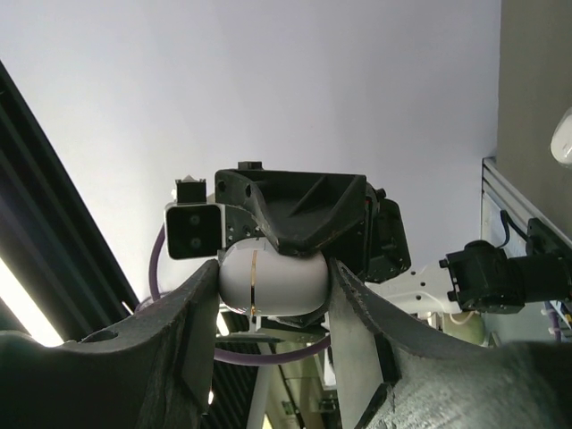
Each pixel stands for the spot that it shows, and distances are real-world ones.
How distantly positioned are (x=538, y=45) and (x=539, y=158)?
0.490 feet

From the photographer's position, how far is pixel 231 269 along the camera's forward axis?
134 millimetres

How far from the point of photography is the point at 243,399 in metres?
4.362

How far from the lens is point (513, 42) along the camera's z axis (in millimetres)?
506

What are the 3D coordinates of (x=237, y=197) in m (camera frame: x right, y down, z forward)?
(-0.030, -0.013, 0.218)

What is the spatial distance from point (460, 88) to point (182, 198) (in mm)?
579

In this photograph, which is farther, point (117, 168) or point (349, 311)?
point (117, 168)

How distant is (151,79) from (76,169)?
0.306 meters

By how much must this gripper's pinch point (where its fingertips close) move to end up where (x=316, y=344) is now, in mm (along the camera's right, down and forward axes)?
(25, 68, 93)

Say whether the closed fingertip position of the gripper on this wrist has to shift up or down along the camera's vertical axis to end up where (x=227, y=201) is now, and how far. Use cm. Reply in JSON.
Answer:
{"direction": "up", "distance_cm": 3.0}

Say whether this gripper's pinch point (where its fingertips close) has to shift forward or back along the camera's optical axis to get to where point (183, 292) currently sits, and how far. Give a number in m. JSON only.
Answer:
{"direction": "back", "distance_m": 0.047}

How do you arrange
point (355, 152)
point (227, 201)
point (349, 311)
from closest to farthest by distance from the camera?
point (349, 311), point (227, 201), point (355, 152)

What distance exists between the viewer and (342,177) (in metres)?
0.198

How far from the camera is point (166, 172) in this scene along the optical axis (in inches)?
31.04

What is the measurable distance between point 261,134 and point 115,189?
38.7cm

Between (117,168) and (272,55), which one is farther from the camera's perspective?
(117,168)

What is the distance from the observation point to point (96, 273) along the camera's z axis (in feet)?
8.177

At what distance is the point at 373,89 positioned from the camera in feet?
2.130

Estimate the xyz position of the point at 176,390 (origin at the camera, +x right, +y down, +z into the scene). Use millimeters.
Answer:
(-24, 38, 76)

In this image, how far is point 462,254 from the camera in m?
0.471

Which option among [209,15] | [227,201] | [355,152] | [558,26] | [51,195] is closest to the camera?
[227,201]

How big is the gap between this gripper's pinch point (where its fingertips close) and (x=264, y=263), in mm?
15

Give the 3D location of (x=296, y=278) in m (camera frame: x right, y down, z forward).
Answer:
(0.004, 0.023, 0.133)

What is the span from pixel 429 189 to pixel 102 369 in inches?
30.48

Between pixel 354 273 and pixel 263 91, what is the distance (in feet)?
1.797

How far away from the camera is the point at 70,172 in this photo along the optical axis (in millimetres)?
821

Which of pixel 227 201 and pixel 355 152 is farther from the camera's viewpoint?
pixel 355 152
